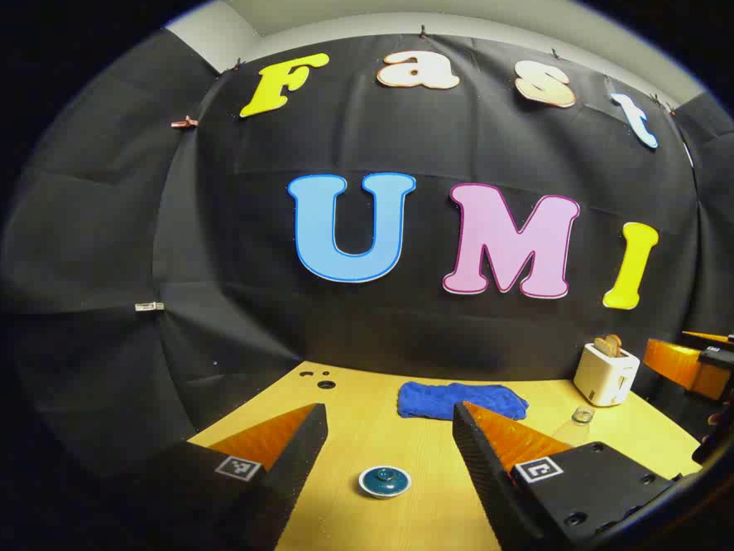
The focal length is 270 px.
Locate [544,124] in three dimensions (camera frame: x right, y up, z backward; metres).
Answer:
(0.471, 0.481, -0.487)

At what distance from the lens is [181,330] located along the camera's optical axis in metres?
0.686

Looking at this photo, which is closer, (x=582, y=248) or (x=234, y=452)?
(x=234, y=452)

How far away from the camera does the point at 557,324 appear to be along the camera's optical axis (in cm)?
58.5

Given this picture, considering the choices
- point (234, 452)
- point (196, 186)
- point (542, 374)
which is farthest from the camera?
point (196, 186)

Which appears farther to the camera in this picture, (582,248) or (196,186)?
(196,186)

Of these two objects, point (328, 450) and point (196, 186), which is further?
point (196, 186)

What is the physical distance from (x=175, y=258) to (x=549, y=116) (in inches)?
47.43

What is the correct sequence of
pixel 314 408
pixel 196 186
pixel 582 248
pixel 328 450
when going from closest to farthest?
pixel 314 408 < pixel 328 450 < pixel 582 248 < pixel 196 186

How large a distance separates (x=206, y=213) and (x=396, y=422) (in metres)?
0.884

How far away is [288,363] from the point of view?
2.779 feet

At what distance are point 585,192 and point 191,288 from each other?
1.199 m

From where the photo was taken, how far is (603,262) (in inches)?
19.85

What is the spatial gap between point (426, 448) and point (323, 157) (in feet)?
2.684

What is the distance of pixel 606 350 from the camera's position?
1.551ft

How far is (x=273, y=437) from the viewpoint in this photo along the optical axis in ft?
0.329

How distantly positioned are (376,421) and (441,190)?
0.646 metres

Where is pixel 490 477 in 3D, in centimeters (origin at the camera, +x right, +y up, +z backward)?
(4.6, -8.8, -6.4)

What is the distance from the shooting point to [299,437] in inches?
4.09

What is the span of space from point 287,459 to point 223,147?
943 millimetres

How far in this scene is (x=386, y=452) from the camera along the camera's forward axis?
1.354ft

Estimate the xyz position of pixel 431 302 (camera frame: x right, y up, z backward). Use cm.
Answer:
(16.5, -7.9, -66.0)

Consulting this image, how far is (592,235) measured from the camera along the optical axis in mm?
506
